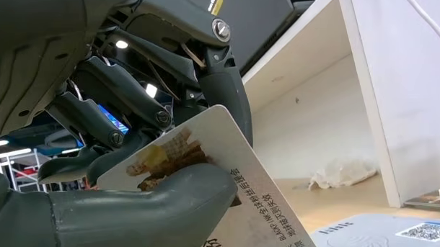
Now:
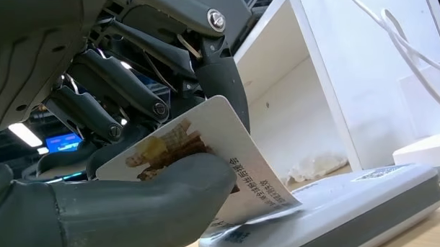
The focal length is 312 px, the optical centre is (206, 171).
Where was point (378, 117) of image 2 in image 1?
[423, 139]
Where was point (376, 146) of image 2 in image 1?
[417, 171]
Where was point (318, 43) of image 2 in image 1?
[367, 51]
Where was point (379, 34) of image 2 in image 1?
[438, 44]
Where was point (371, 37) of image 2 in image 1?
[428, 47]
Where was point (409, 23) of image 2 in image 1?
out of view
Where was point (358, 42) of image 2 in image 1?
[412, 52]
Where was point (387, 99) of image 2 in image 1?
[436, 119]
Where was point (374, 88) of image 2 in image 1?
[423, 106]
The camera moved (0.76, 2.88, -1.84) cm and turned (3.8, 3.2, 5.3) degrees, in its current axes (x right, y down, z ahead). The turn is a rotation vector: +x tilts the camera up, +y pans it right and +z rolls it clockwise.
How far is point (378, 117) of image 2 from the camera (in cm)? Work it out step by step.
Match in image 1: (423, 139)
Lens distortion: small
Without the rotation = (423, 139) rotated by (-3.8, -3.2, -5.3) degrees = (394, 142)
Disparity in y = 142 − 117 = 25 px
Pixels from centre = 142 − 171 = -29 px
Depth = (focal length × move down − pixels from centre × move ahead) ÷ disparity = (312 × 2.88 − (-29) × (-1.84)) ÷ 25 = (898.56 − 53.36) ÷ 25 = 845.2 ÷ 25 = 33.8 cm
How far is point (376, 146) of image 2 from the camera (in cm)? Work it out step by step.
Match in image 1: (417, 171)
Lens distortion: small
Without the rotation = (417, 171) rotated by (-3.8, -3.2, -5.3) degrees = (393, 173)
Disparity in y = 173 − 146 = 27 px
Pixels from centre = 173 − 171 = 2 px
Depth = (focal length × move down − pixels from centre × move ahead) ÷ disparity = (312 × 2.88 − 2 × (-1.84)) ÷ 27 = (898.56 − (-3.68)) ÷ 27 = 902.24 ÷ 27 = 33.4 cm
